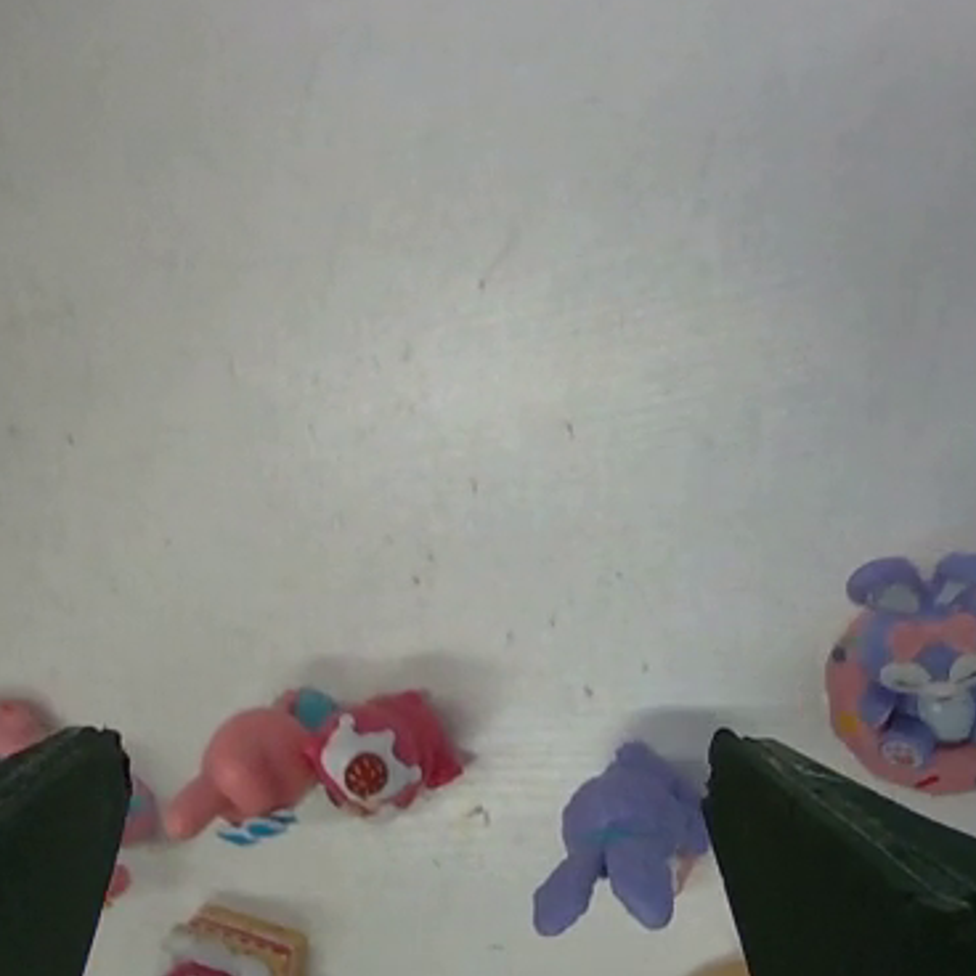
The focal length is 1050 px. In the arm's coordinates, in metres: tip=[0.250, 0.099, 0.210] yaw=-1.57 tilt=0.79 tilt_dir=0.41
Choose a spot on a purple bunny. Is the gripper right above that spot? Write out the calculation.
Purple bunny: at (629, 818)
Where the gripper would land: (641, 515)
Offset right in the picture ≈ 0.010 m
Offset up in the picture ≈ -0.079 m
Picture right, in the arm's axes = (cos(yaw), sin(yaw)) = (cos(-1.57), sin(-1.57)) = (0.001, -1.000)
Picture up, in the arm's axes = (-sin(yaw), cos(yaw)) = (1.000, 0.001)
Move = offset right * picture right + offset up * picture up = 0.010 * (0.001, -1.000) + (-0.079) * (1.000, 0.001) = (-0.079, -0.010) m
Target = tip + move = (0.250, 0.099) + (-0.079, -0.010) = (0.171, 0.089) m
Distance to move = sqrt((-0.079)^2 + (-0.010)^2) = 0.080 m
Lined up (within 0.02 m)? 0.080 >= 0.02, so no
